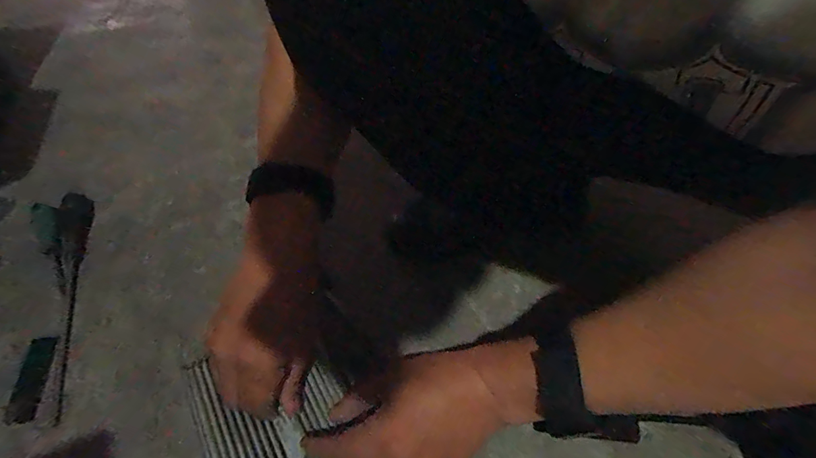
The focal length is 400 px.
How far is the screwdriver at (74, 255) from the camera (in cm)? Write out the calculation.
Opposite edges: (65, 194), (61, 421)
True size across the line of sight ≈ 26.3 cm
Apparent size = √((65 - 61)² + (421 - 194)²) = 227 px
Distance from the camera = focal length · true size / apparent size = 400 · 26.3 / 227 = 46.3 cm
